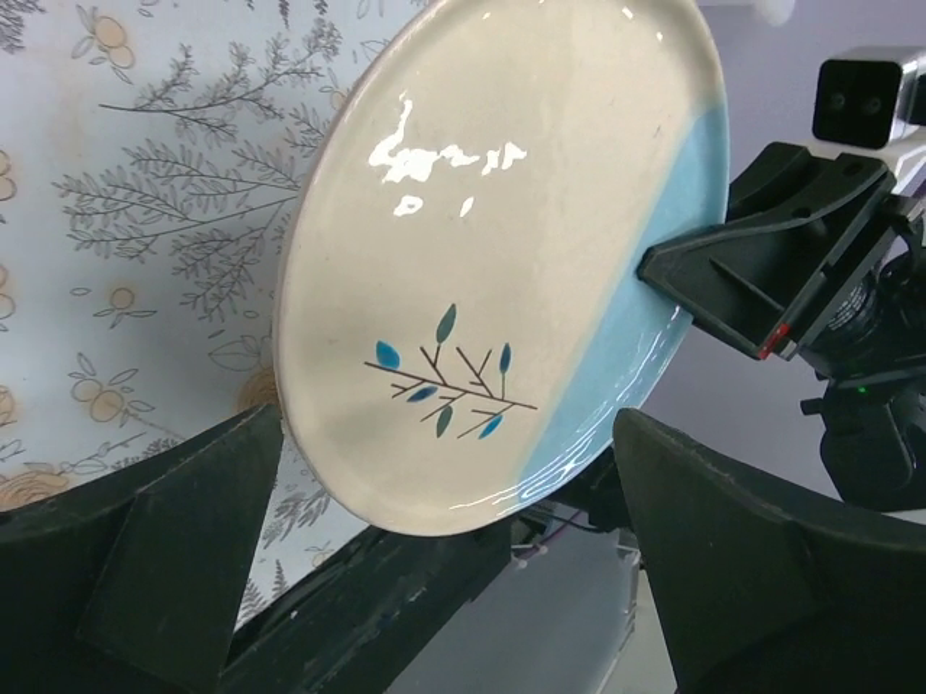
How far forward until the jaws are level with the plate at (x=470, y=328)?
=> 0.048 metres or so.
